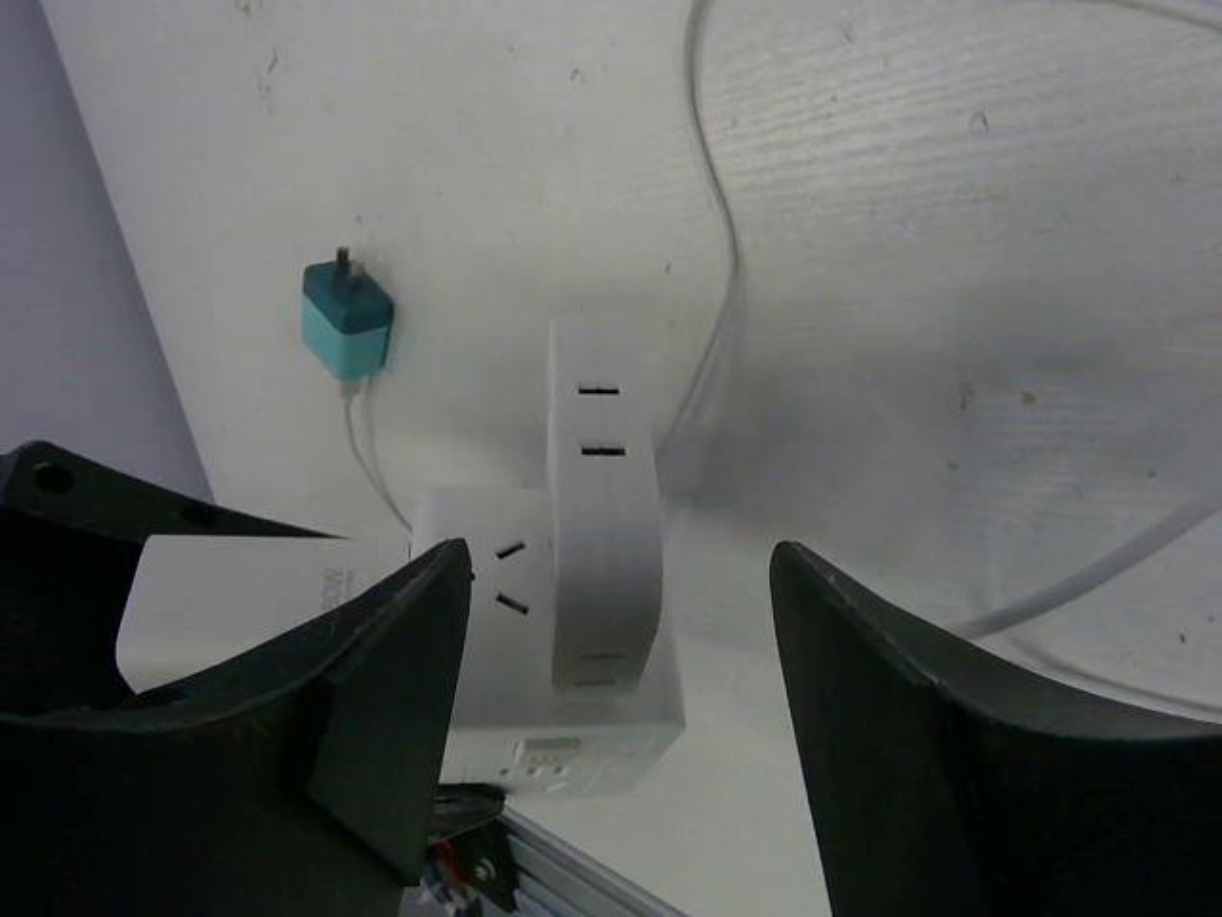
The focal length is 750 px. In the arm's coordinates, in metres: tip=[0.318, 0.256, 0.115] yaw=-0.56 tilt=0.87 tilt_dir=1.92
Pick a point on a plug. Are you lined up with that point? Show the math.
Plug: pixel (346, 306)
Where the gripper would land, going straight down: (860, 435)
Offset right in the picture ≈ -0.242 m
Offset up in the picture ≈ 0.012 m
Picture right, in the arm's axes = (cos(yaw), sin(yaw)) = (cos(-0.56), sin(-0.56)) = (0.847, -0.531)
Picture up, in the arm's axes = (-sin(yaw), cos(yaw)) = (0.531, 0.847)
Move = offset right * picture right + offset up * picture up = -0.242 * (0.847, -0.531) + 0.012 * (0.531, 0.847) = (-0.199, 0.139) m
Goal = tip + move = (0.318, 0.256) + (-0.199, 0.139) = (0.119, 0.395) m
Distance to move = sqrt((-0.199)^2 + 0.139^2) = 0.243 m
Lined up (within 0.02 m)? 0.243 >= 0.02, so no
